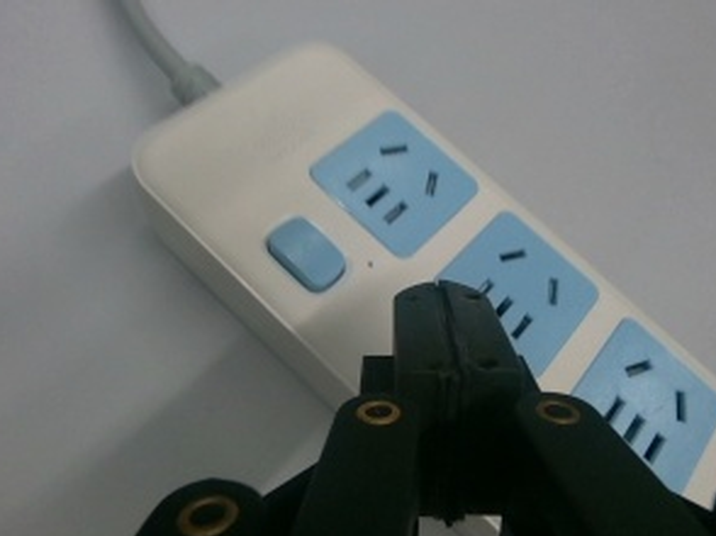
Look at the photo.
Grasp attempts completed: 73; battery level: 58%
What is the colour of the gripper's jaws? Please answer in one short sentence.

The gripper's jaws are black.

In this image, is the blue switch at <305, 254> narrower than 3 centimetres? Return a boolean.

true

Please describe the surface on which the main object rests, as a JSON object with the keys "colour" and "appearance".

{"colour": "light grey", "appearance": "plain and smooth"}

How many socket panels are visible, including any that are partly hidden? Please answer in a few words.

Three socket panels.

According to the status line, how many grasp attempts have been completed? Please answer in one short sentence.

A total of 73 grasp attempts have been completed.

Give me the longest visible dimension of the blue switch at <305, 254>. No need to be exact. Say it as you would aloud.

two centimetres

